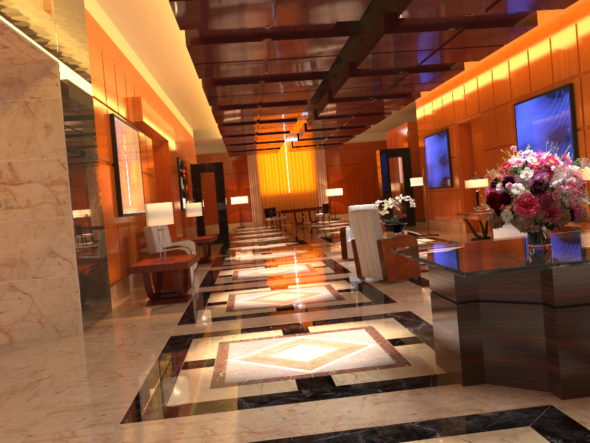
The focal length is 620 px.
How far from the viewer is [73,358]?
526 centimetres

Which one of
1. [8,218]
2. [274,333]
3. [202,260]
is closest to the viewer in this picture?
[274,333]

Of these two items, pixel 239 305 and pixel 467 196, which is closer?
pixel 239 305

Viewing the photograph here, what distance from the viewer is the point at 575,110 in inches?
366

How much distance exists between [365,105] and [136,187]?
267 inches

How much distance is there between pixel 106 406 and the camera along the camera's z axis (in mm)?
3865

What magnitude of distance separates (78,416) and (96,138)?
454 cm

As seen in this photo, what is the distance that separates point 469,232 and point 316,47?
767 cm

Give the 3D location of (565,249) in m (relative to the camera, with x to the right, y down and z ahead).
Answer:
(1.61, 0.16, 3.62)

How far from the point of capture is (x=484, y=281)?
11.7 ft

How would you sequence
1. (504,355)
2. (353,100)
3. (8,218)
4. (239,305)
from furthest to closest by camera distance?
(353,100) → (239,305) → (8,218) → (504,355)

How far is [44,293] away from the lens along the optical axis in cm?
628

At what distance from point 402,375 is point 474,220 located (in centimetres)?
1141

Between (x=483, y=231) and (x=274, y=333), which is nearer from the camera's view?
(x=274, y=333)

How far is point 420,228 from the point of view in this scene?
58.7 feet

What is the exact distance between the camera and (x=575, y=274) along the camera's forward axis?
322 centimetres

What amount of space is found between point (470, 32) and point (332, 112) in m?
7.27

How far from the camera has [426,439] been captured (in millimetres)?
2896

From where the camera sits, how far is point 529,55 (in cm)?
1058

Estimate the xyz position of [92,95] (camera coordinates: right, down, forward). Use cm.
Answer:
(-246, -153, 752)

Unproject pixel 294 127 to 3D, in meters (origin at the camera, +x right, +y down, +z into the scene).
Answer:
(-0.01, -3.95, 25.95)

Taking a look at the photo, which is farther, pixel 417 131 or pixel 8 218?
pixel 417 131

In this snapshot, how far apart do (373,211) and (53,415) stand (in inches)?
190
